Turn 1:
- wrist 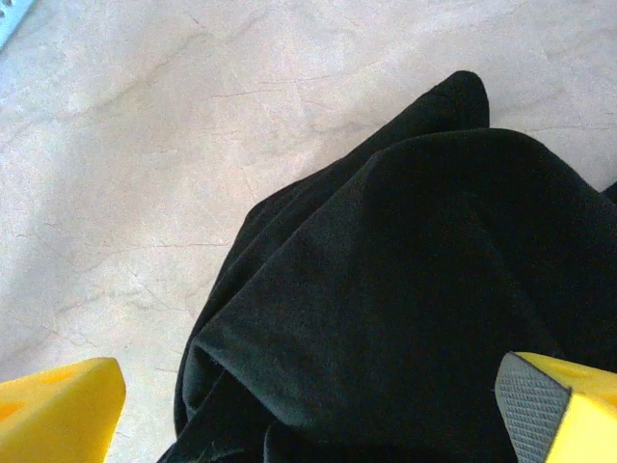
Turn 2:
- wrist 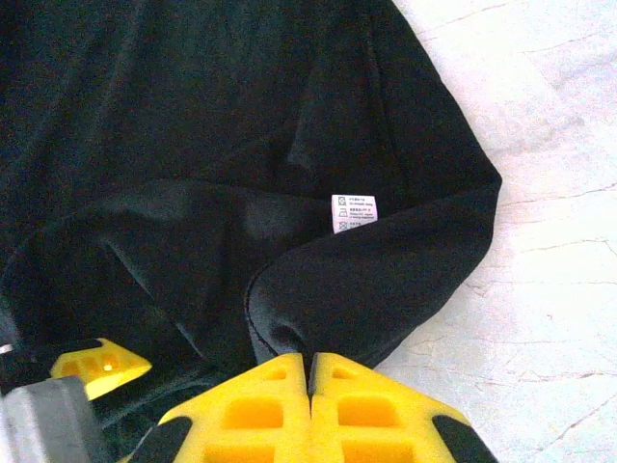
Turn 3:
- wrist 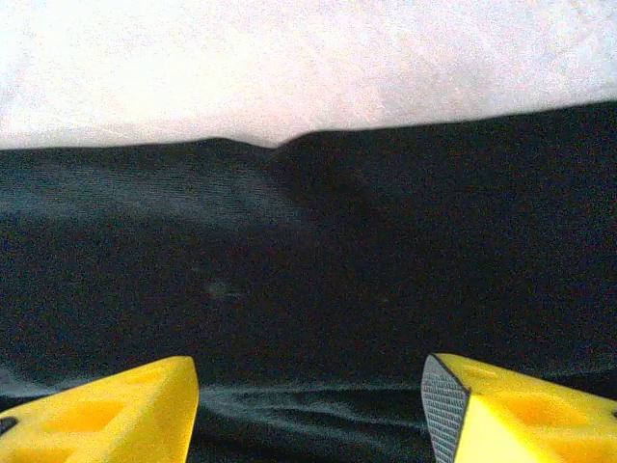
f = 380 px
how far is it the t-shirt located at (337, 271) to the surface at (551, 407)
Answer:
~7 centimetres
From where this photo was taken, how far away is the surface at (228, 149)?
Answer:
~12 centimetres
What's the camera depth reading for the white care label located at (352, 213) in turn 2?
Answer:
~22 centimetres
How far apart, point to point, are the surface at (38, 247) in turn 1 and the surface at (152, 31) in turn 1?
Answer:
~23 centimetres
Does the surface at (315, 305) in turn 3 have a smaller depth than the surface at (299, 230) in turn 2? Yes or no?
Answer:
yes
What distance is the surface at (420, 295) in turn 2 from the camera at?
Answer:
~17 centimetres
